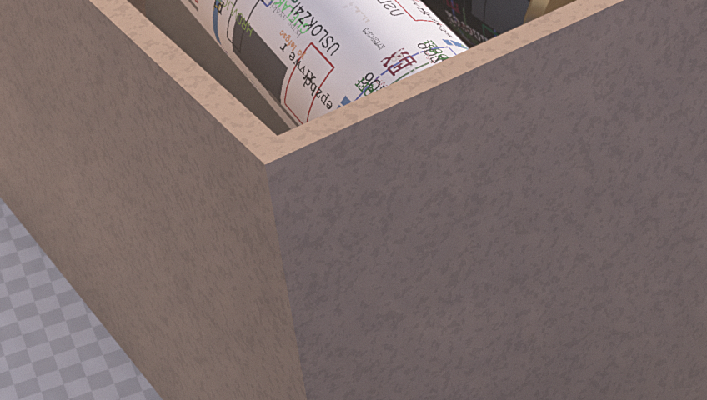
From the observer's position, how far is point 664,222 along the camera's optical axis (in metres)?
0.467

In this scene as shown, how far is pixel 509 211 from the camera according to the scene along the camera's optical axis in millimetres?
429

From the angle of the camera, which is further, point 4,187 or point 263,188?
point 4,187

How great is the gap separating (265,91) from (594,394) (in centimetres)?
13.2

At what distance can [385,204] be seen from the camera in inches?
15.89

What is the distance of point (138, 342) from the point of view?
0.560 meters

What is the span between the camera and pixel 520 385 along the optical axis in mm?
468

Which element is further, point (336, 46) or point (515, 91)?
point (336, 46)

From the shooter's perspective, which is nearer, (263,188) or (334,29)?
(263,188)

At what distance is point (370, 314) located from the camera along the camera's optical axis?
1.377 feet

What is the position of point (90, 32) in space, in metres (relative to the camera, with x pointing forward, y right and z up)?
(0.455, -0.072, 0.046)

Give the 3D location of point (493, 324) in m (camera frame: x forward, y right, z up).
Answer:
(0.448, 0.038, -0.034)

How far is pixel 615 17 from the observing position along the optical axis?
0.415 meters

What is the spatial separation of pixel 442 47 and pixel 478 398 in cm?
9.8

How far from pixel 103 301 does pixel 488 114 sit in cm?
21.8

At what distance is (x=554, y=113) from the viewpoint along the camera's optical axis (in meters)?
0.421

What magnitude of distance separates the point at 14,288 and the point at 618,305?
0.249m

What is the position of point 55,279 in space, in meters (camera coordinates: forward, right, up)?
(0.621, -0.112, -0.030)

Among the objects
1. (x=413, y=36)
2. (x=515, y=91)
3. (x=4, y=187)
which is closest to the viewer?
(x=515, y=91)

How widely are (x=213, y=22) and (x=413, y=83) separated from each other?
120 millimetres

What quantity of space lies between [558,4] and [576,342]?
7.58 inches

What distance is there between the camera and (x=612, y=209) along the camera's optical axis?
0.452m

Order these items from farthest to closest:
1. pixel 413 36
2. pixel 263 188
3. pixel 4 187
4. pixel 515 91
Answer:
pixel 4 187, pixel 413 36, pixel 515 91, pixel 263 188
